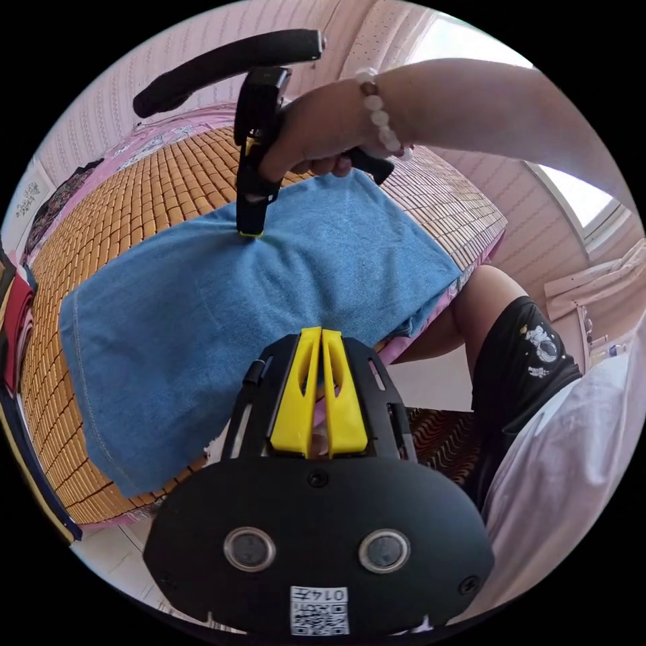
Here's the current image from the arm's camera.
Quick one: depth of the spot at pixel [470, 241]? Along the camera's viewing axis, the spot at pixel [470, 241] is 40.9 cm out.
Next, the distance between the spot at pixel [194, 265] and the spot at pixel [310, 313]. The segment joining the spot at pixel [194, 265] and the spot at pixel [310, 313] has a length of 15.8 cm.
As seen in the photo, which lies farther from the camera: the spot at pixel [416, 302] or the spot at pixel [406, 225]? Between the spot at pixel [416, 302] and the spot at pixel [406, 225], the greater distance from the camera belongs to the spot at pixel [406, 225].
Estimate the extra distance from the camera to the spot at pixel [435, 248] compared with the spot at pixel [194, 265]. Measured from the camera, the spot at pixel [435, 248] sits behind the spot at pixel [194, 265] by 12.2 cm.
